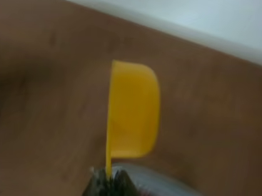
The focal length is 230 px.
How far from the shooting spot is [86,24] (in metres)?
0.47

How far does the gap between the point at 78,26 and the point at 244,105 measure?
0.34m

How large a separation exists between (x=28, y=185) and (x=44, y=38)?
0.909 ft

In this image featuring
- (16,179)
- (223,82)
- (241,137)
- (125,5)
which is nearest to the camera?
(16,179)

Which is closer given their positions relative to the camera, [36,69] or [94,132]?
[94,132]

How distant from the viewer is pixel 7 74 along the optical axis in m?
0.42

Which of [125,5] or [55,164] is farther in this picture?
[125,5]

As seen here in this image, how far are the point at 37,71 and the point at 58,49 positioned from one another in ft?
0.19

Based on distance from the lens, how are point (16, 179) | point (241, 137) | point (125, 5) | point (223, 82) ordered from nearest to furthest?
point (16, 179)
point (241, 137)
point (223, 82)
point (125, 5)

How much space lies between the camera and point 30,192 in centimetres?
34.6

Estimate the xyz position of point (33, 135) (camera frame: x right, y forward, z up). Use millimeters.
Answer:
(-164, 378, -64)

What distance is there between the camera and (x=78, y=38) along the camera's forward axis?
0.45m

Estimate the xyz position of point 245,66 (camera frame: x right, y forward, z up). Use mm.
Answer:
(208, 435, 57)

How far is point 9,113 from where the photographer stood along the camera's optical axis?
392 millimetres

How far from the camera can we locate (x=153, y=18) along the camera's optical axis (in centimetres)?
47.2

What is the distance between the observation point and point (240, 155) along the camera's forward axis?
1.233ft

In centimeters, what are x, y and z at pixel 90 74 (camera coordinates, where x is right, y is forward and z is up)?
(-7.4, 42.3, 4.3)

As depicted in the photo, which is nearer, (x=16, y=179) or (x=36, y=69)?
(x=16, y=179)

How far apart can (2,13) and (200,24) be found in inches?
16.10

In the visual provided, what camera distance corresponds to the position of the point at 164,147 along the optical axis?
14.83 inches

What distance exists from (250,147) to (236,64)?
15.2 centimetres

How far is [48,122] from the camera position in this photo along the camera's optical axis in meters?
0.39

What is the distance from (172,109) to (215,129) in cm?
7.6
